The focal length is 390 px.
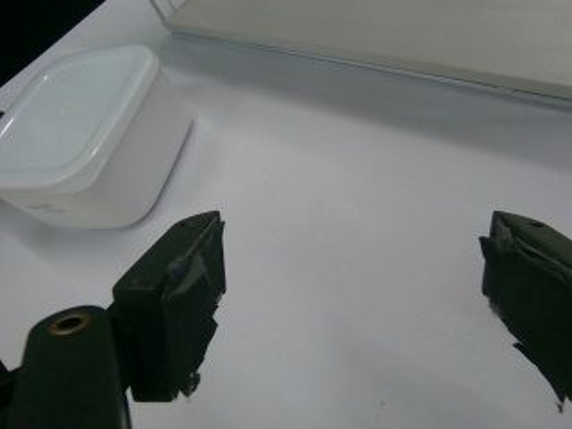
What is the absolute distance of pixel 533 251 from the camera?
0.08 m

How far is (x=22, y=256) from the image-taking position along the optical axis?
0.997 feet

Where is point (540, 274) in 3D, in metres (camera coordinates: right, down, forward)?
(0.051, 0.012, 0.073)

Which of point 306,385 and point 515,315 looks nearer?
point 515,315

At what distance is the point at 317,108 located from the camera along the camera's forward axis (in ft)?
0.92

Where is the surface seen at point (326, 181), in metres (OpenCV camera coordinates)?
(0.026, -0.021, 0.244)

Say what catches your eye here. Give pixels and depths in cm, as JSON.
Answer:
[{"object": "container", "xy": [77, 126], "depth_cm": 25.4}]

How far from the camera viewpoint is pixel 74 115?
0.856 ft

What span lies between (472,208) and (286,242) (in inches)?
4.17

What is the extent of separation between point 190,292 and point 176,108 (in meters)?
0.24

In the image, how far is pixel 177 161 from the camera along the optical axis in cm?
30.3

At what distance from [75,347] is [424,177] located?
0.20 meters

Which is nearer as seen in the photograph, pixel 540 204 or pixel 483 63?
pixel 540 204

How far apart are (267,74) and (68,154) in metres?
0.16

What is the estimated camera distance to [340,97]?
27.9 cm

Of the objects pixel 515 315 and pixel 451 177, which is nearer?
pixel 515 315

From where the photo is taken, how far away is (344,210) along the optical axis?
0.750 ft

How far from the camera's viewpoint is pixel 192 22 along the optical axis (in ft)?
1.26
